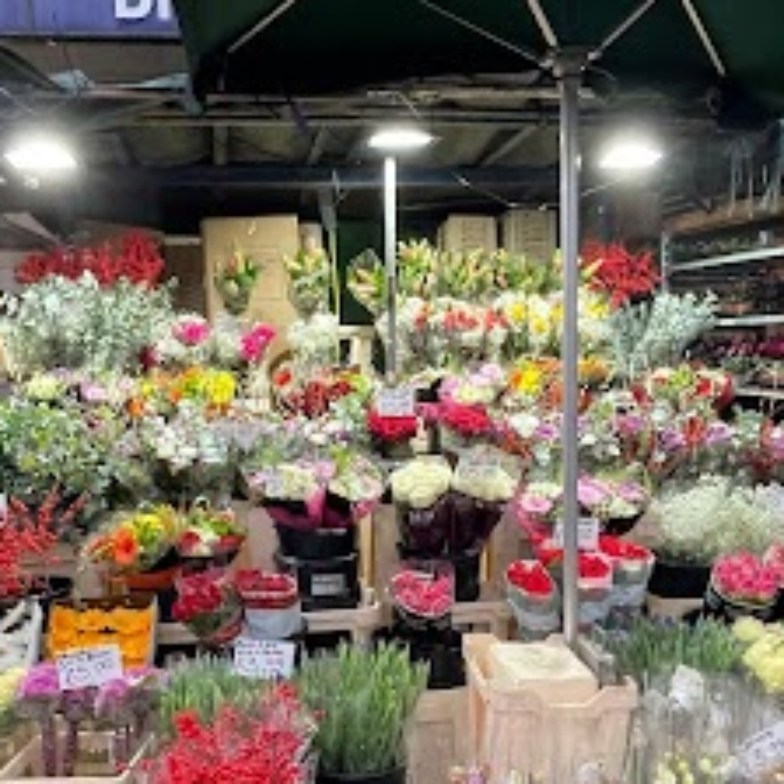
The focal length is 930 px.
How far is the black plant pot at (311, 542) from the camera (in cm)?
359.4
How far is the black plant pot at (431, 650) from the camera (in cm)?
352.5
